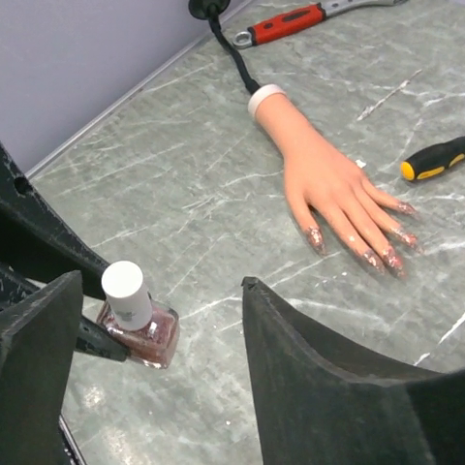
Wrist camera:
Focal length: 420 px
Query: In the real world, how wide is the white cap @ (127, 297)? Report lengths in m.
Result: Maybe 0.015 m.
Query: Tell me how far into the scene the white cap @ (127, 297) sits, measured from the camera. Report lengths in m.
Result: Approximately 0.153 m.
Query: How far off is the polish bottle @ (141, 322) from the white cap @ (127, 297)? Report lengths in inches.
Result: My estimate is 1.0 in.
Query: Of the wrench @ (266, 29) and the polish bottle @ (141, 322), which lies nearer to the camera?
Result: That would be the polish bottle.
